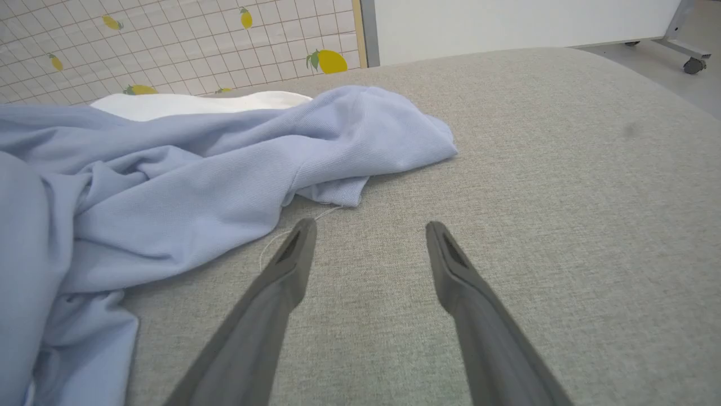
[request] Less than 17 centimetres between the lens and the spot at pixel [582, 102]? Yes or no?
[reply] No
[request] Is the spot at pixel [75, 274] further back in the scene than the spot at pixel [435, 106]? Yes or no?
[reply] No
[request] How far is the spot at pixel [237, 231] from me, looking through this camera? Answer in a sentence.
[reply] I'd estimate 16.9 centimetres.
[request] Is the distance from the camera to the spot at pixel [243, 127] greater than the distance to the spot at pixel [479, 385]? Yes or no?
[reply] Yes
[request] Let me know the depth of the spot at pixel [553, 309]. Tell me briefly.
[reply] Looks like 13.5 centimetres.
